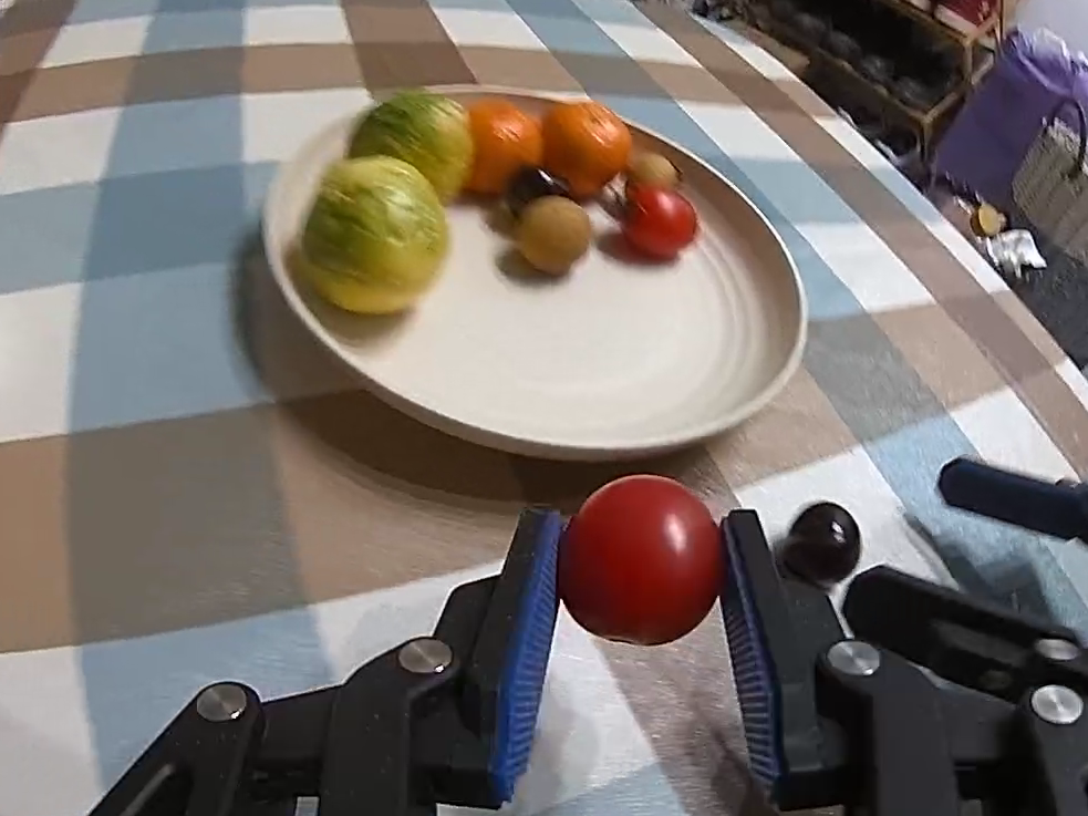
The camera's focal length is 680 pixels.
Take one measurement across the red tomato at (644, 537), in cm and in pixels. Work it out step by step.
Actual size ≈ 3.0 cm
Edge pixels: (635, 644), (650, 475)
Size in pixels = √((650 − 635)² + (644 − 475)²) = 170 px
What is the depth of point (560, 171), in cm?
30.5
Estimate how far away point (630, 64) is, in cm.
48.0
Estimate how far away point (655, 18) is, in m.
0.591
